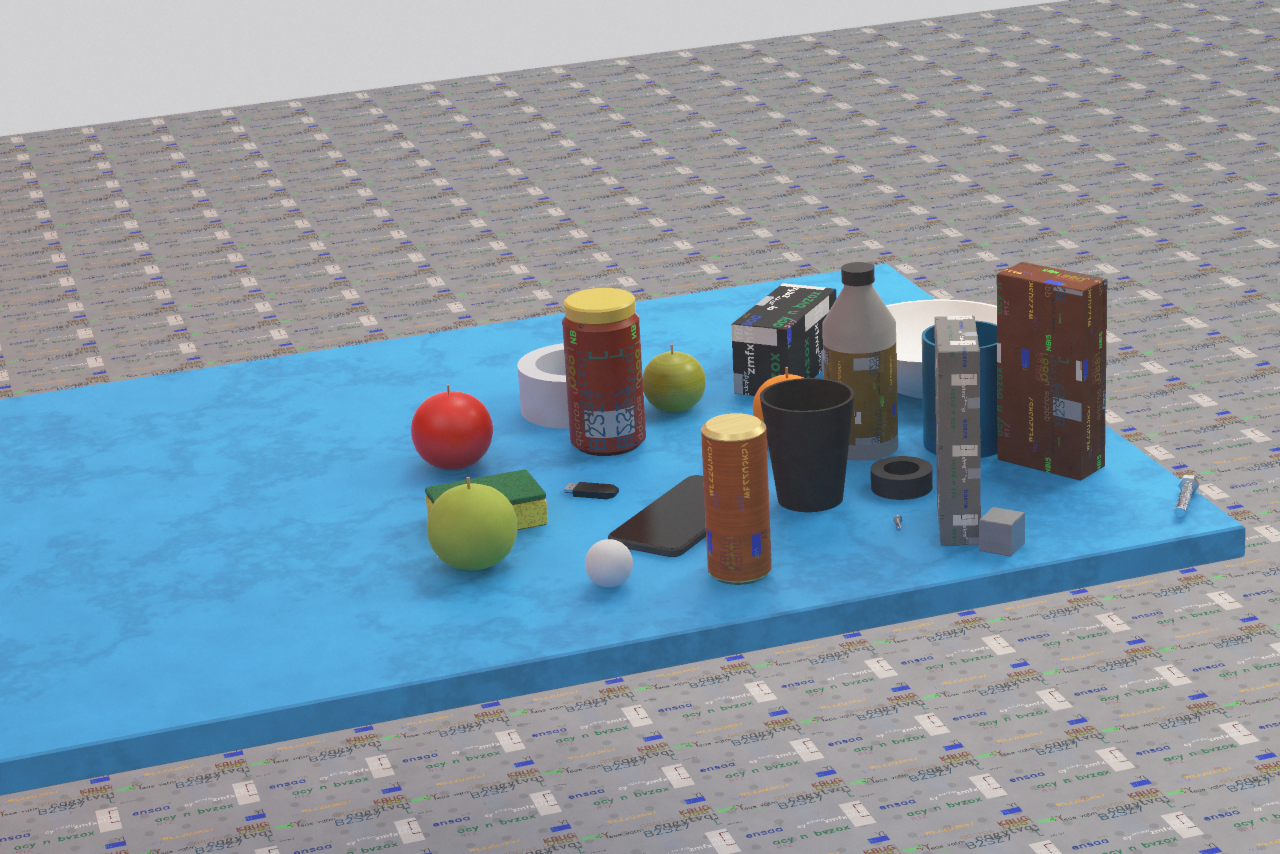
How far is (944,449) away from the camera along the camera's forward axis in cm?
215.4

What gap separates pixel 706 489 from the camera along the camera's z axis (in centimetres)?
211.9

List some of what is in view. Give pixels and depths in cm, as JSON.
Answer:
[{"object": "jar", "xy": [603, 371], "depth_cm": 237.5}]

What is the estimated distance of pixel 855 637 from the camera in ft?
11.83

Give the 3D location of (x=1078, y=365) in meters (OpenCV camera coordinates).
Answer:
(0.382, -0.054, 2.259)

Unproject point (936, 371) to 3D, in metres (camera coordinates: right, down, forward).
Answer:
(0.249, -0.047, 2.182)

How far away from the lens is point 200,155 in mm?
6158

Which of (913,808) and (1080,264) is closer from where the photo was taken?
(913,808)

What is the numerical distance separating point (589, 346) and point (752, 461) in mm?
321

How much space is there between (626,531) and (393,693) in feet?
1.02

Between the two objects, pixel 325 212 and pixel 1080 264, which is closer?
pixel 1080 264

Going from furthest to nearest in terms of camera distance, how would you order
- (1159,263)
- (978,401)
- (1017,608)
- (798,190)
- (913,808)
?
(798,190), (1159,263), (1017,608), (913,808), (978,401)

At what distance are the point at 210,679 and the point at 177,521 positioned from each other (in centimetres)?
32.6

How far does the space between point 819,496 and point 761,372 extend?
288 mm

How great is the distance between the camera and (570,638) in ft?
6.76

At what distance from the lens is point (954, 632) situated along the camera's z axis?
3.60 m

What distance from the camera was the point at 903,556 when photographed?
7.123 feet

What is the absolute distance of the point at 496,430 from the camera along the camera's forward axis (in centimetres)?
248.8
